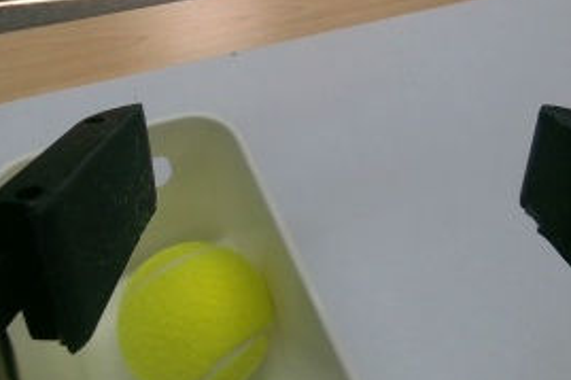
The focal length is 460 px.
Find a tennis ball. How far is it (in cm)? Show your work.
Location: (196, 308)
Opposite edges: (117, 322), (270, 322)
Span in the image = 270 - 117 = 153 px
Physical span ≈ 6.2 cm
Distance from the camera = focal length · physical span / span in the image = 460 · 6.2 / 153 = 18.6 cm
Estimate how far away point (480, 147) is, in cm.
32.6
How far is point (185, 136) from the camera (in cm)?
20.1
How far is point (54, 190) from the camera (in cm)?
6.8
